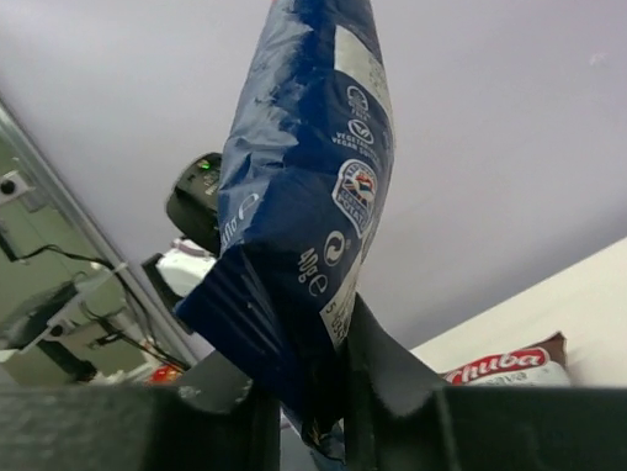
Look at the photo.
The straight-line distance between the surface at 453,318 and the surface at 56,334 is 0.745 m.
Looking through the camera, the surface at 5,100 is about 0.736 m away.
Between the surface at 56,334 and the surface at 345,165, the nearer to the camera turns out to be the surface at 345,165.
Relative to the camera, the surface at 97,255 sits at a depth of 0.808 m.
